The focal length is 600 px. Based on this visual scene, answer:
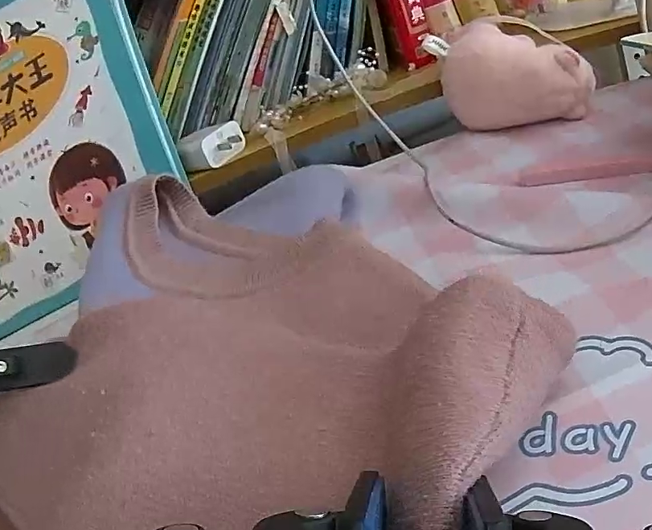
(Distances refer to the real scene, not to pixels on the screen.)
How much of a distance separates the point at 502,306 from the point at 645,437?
0.207 feet

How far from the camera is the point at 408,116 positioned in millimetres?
464

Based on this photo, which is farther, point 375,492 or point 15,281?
point 15,281

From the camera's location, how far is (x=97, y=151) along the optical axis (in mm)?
465

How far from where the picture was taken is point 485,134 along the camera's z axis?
419 mm

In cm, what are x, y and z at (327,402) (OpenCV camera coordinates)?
(0.0, 4.2, 18.2)

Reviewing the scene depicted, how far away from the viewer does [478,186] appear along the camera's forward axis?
33.3 cm

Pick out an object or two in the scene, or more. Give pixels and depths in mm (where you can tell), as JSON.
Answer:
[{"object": "pink plush toy", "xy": [517, 76], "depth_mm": 388}, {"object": "white cable", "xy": [543, 250]}, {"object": "sweater", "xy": [243, 374], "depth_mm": 201}]

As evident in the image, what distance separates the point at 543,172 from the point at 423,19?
246 millimetres

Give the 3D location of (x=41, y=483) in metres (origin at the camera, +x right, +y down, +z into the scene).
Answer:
(-0.098, 0.068, 0.176)

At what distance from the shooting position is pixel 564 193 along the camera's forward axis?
0.294 m

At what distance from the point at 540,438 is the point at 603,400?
26mm

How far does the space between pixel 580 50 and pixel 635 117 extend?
0.378 feet

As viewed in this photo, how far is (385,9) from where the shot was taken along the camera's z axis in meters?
0.501

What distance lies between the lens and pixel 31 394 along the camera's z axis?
0.218 metres

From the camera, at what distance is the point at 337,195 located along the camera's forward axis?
38.5 cm

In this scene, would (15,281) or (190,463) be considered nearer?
(190,463)

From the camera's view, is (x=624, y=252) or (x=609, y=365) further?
(x=624, y=252)
